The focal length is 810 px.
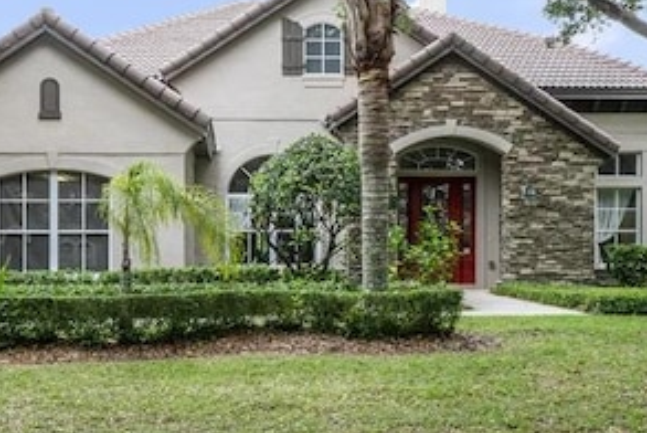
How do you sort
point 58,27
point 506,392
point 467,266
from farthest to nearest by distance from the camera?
1. point 467,266
2. point 58,27
3. point 506,392

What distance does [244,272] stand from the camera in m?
13.3

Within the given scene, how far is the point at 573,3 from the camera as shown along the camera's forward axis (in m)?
16.7

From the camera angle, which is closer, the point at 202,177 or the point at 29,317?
the point at 29,317

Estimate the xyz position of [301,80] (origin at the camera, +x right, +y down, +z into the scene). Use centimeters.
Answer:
(-55, -310, 1881)

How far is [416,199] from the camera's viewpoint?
62.2ft

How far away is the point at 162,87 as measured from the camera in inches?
631

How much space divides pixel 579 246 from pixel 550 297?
3305 millimetres

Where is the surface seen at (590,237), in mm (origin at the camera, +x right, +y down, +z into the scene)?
(5749, 487, 18366)

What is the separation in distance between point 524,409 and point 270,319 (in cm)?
465

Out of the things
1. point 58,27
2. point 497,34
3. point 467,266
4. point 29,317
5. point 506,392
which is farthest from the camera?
point 497,34

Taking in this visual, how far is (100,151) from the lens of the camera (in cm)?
1593

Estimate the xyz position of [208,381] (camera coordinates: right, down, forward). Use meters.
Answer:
(-1.18, 1.68, 8.11)

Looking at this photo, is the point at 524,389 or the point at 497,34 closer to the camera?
the point at 524,389

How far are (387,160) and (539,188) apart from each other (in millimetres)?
8112

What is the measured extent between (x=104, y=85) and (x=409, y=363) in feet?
32.0

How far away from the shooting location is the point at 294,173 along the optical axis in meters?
13.1

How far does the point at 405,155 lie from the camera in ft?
61.3

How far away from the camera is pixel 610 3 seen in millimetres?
16177

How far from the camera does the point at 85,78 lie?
52.4ft

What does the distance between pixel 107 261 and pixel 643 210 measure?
13.1 m

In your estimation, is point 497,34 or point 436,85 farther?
point 497,34

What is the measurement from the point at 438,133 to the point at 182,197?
8003 millimetres
